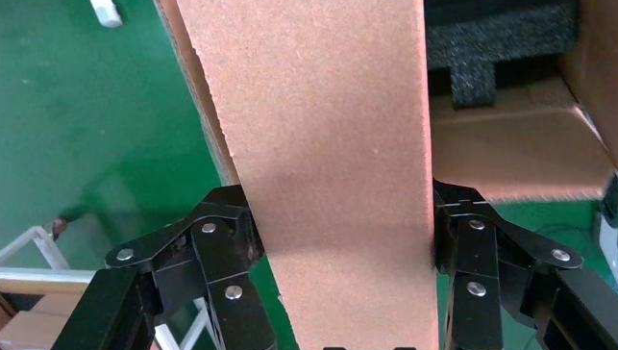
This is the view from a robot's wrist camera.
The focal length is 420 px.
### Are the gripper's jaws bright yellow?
No

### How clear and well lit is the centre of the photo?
The centre is brightly lit and clear enough to make out surface texture and edges.

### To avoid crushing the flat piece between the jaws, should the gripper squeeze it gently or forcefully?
Gently

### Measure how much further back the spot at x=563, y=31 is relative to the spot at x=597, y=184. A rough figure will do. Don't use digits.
seven centimetres

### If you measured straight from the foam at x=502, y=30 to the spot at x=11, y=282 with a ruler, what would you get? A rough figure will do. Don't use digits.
one hundred fifty-five centimetres

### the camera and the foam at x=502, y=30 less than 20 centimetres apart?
no

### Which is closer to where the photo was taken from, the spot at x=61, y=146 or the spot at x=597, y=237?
the spot at x=597, y=237

